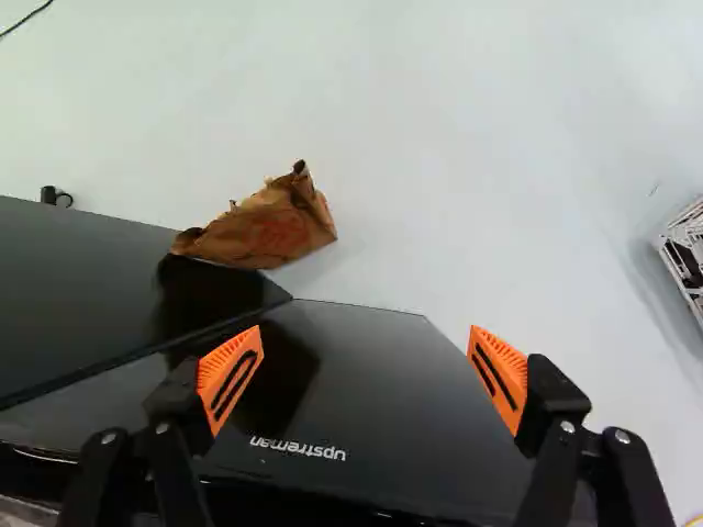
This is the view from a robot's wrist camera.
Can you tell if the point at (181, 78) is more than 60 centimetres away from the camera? yep
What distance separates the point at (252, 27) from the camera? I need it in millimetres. 949 millimetres
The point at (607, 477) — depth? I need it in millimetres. 96 millimetres
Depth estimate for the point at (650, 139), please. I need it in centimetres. 88.9 centimetres
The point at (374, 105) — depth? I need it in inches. 36.8 inches
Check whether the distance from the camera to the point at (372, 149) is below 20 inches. nope
